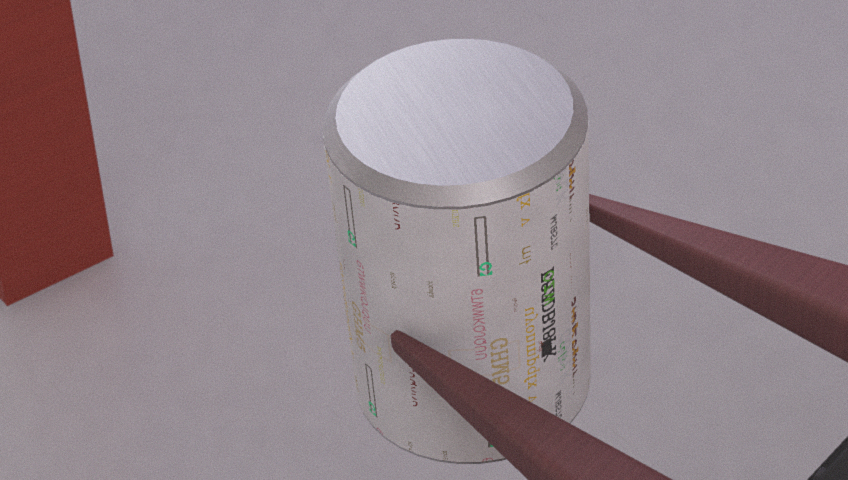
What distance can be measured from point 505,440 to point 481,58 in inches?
4.43

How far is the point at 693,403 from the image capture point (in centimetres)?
225.8

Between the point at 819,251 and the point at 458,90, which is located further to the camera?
the point at 819,251

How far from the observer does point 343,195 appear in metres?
0.516

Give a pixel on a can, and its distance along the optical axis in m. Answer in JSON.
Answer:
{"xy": [462, 233], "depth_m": 0.503}

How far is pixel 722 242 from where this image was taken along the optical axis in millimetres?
545

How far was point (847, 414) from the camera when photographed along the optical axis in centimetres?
223.9

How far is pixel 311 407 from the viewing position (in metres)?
2.265

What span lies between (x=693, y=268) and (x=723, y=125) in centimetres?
215.4

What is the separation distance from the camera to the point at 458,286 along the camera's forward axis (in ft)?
1.692

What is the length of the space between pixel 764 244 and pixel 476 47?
0.101 m

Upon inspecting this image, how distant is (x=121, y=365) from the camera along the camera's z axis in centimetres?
232.6

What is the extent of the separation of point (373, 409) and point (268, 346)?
178.6 centimetres

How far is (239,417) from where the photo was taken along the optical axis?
2.255 m

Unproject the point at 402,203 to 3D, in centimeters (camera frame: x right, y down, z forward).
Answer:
(-0.6, -1.0, 50.0)

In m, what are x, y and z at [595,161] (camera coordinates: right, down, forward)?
(0.238, -0.109, 2.612)

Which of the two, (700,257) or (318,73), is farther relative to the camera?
(318,73)

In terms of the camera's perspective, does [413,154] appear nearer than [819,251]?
Yes
